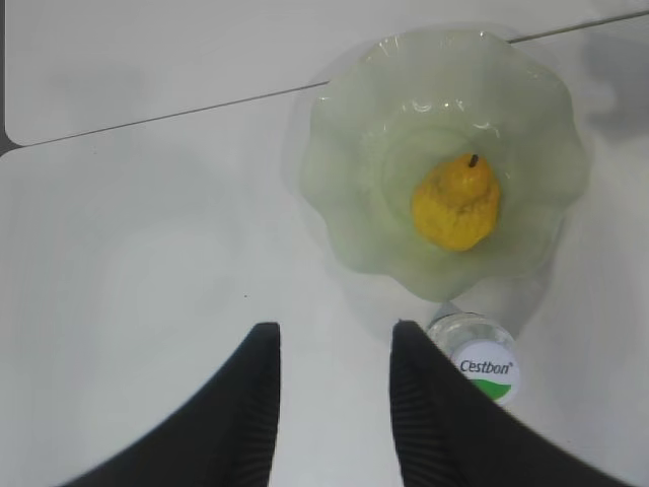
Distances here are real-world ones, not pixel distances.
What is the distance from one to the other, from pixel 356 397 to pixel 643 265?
0.25 metres

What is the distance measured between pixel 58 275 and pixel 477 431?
0.51 meters

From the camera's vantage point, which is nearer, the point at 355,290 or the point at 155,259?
the point at 355,290

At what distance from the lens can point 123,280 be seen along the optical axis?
0.48 meters

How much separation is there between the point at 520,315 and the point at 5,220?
50.3cm

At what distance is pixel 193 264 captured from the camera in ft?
1.53

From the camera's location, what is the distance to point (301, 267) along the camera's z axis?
1.467 ft

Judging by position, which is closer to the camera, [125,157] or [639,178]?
[639,178]

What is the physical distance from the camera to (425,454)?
0.282 ft

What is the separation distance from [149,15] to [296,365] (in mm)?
391

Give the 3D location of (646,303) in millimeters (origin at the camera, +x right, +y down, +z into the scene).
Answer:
(249, 59, 390)

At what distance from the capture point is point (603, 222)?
40.8 centimetres

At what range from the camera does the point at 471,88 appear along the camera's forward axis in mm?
426

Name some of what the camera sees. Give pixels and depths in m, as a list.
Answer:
- pear (456,203): 0.363 m
- bottle cap (485,367): 0.237 m

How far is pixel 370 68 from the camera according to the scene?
1.380 ft

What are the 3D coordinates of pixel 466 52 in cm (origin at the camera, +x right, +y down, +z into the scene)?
(11.6, -14.3, 40.9)

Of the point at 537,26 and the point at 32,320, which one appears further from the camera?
the point at 32,320

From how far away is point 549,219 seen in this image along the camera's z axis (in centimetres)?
37.0
